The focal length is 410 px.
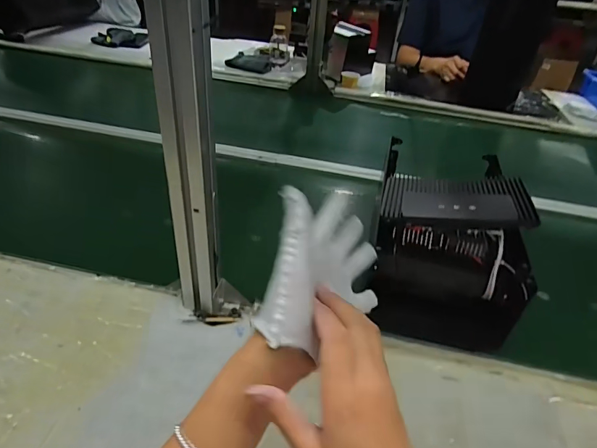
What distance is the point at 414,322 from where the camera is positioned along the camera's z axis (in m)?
0.634

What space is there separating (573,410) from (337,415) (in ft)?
1.243

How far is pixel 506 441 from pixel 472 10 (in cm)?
150.7

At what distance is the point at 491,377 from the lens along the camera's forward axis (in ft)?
1.659

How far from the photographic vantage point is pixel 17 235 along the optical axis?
1.854m

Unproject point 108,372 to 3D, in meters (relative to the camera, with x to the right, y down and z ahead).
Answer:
(-0.223, 0.174, 0.485)

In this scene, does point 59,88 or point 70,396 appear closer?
point 70,396

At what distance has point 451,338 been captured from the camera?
0.593 meters

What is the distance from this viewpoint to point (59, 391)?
46.3 cm

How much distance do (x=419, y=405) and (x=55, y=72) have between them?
67.66 inches

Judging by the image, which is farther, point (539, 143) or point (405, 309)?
point (539, 143)

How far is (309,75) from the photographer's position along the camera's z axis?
123.8 centimetres

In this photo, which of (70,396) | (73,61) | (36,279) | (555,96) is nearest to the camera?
(70,396)

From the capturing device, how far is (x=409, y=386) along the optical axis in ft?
1.595

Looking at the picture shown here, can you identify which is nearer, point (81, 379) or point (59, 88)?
point (81, 379)

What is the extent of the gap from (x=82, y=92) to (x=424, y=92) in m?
1.360

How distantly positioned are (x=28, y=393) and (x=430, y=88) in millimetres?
1478

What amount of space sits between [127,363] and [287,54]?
1167 mm

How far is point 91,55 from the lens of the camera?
1.543 meters

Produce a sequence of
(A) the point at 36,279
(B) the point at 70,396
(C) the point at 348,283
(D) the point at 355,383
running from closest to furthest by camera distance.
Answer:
(D) the point at 355,383 → (C) the point at 348,283 → (B) the point at 70,396 → (A) the point at 36,279

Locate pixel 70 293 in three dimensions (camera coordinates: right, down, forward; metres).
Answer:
(-0.313, 0.096, 0.567)

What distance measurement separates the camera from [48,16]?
147.9 centimetres

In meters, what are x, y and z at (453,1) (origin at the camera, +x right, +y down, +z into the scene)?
(0.575, -0.828, 1.534)
